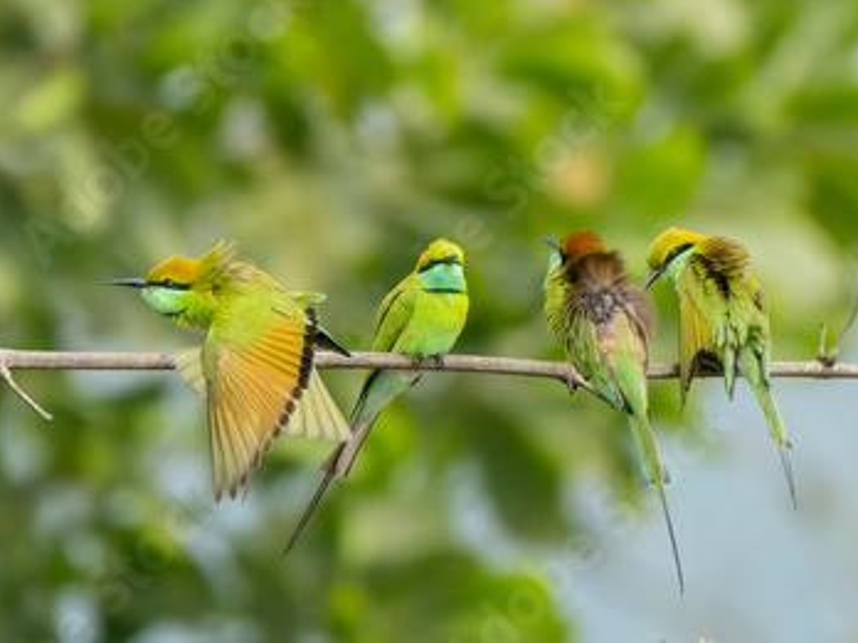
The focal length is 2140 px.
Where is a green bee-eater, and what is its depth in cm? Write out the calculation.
Pixel: (607, 338)
Endpoints: (570, 232), (681, 590)
Size in the image = √((681 − 570)² + (590 − 232)²) = 375 px
Physical size ≈ 19.4 cm
Distance from the camera = focal length × physical size / size in the image = 2140 × 19.4 / 375 = 110.7 cm
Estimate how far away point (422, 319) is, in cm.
119.3
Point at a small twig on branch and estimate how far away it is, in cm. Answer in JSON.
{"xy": [841, 336], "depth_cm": 104.7}
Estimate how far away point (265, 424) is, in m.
0.936
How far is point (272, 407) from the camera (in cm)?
94.5
